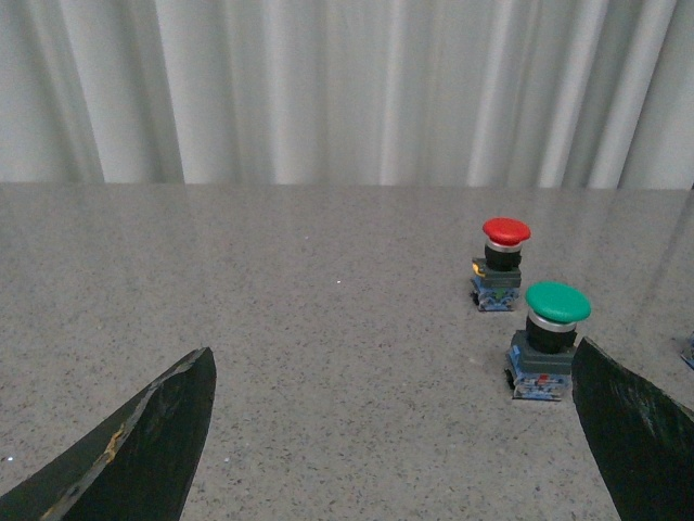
Taking pixel (632, 422) as the closer one, how much farther is pixel (629, 283)?
1) 17.8 centimetres
2) 34.6 centimetres
2
the depth at the green button @ (548, 339)?
1) 26.8 centimetres
2) 14.3 centimetres
3) 7.7 centimetres
1
Roughly how far is pixel (252, 256) from the green button @ (548, 339) in the actual scene?
1) 57.8 centimetres
2) 109.2 centimetres
3) 30.6 centimetres
4) 206.4 centimetres
3
which is deeper pixel (407, 27) or pixel (291, 281)
1) pixel (291, 281)
2) pixel (407, 27)
2
is pixel (358, 152) nearer to camera compared to pixel (195, 295)
1) Yes
2) No
2
What's the camera depth reading for pixel (252, 256)?
1) 46.5 centimetres
2) 66.4 centimetres
1
Kindly provide the distance between pixel (632, 422) and pixel (195, 295).
1) 9.2 centimetres
2) 37.1 centimetres
3) 18.5 centimetres
2
